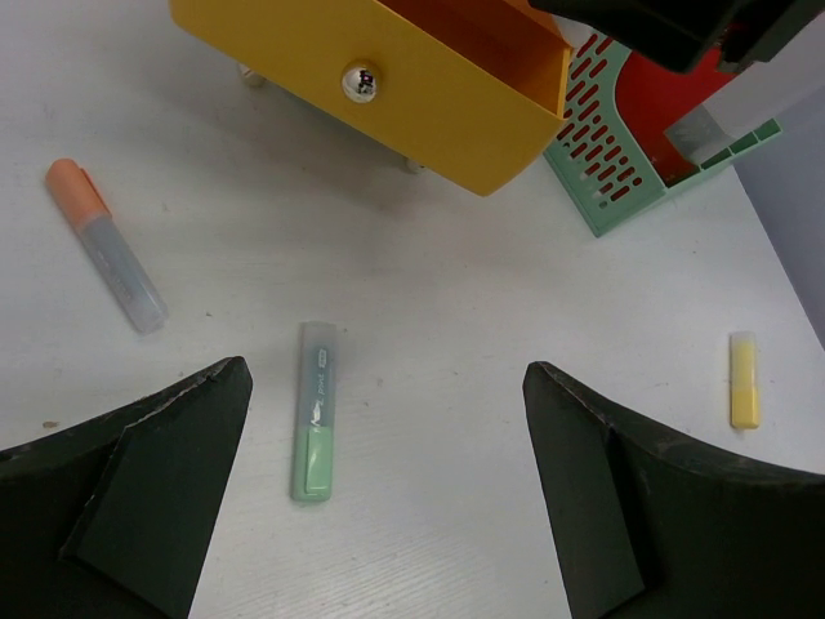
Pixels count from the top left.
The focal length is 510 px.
closer to the fingers: the orange-capped highlighter at column 72, row 190 or the yellow drawer at column 468, row 102 -> The yellow drawer
Does the green highlighter at column 316, row 399 appear on the left or right relative to the tool tip? -> Left
How far is it, along the gripper's heading, from the fingertips to the green highlighter at column 316, row 399? Answer in millimeters. A rough figure will do. -> Around 84 millimetres
